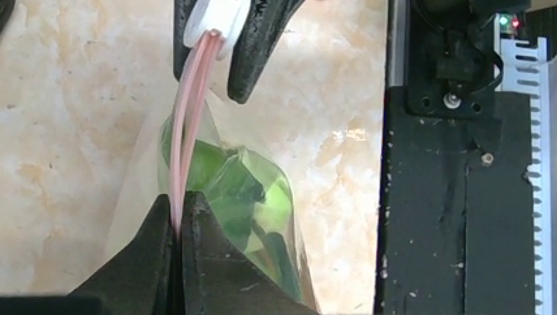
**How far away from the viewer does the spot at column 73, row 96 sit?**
approximately 43.7 cm

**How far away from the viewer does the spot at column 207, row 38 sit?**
approximately 12.9 cm

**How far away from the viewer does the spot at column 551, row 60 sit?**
approximately 50.6 cm

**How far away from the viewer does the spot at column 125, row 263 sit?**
approximately 9.4 cm

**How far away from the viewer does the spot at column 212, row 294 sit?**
approximately 8.3 cm

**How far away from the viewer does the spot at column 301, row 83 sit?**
approximately 47.2 cm

